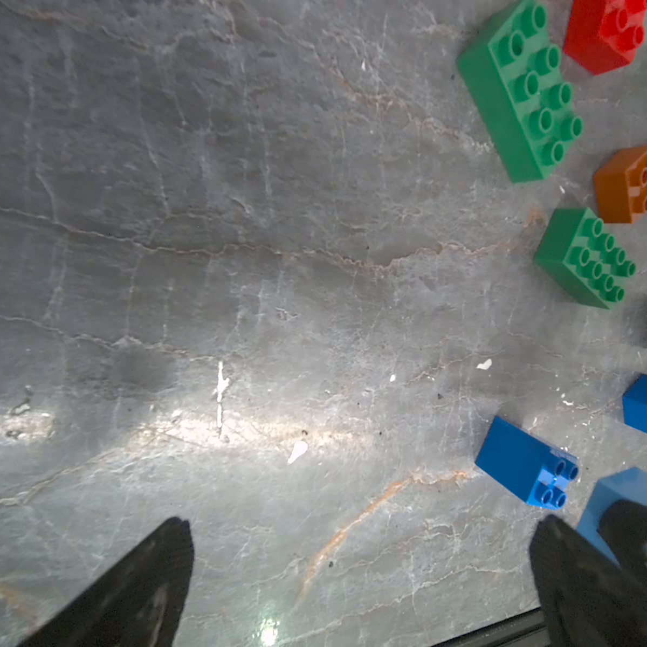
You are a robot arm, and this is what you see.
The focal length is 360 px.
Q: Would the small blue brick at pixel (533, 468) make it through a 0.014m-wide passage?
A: no
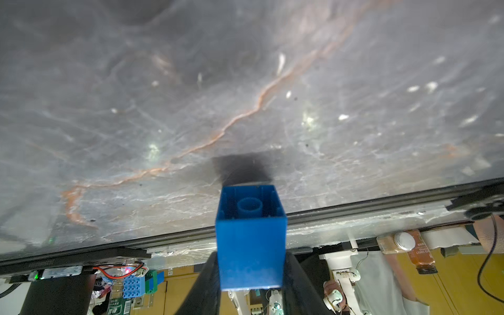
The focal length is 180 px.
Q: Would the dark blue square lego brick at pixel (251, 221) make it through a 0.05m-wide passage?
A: yes
